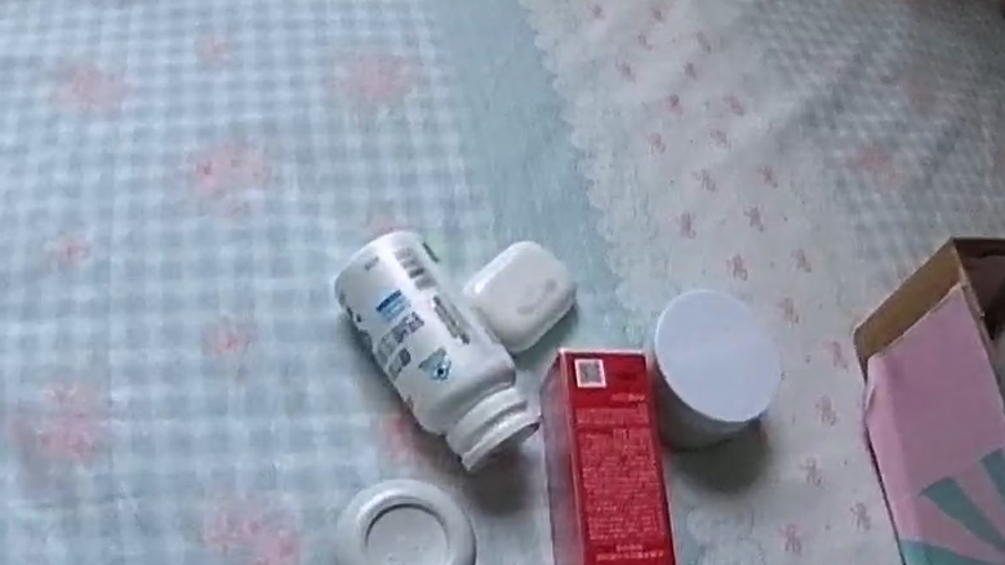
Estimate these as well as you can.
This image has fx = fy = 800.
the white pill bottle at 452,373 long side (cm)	11
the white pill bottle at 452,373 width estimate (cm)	5
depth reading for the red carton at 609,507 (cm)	32
